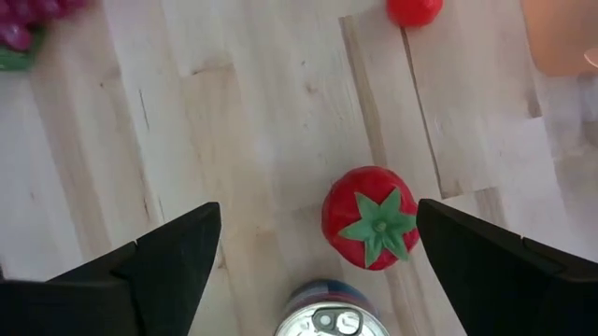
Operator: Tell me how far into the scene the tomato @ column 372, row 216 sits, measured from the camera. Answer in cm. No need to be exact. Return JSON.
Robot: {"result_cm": 18}
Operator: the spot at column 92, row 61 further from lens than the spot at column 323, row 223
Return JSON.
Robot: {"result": true}
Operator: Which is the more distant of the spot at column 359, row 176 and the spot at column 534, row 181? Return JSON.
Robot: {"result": "spot at column 534, row 181"}
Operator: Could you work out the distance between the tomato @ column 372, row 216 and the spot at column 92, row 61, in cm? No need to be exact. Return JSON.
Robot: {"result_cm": 25}
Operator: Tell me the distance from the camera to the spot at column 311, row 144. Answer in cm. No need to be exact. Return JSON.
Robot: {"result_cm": 24}
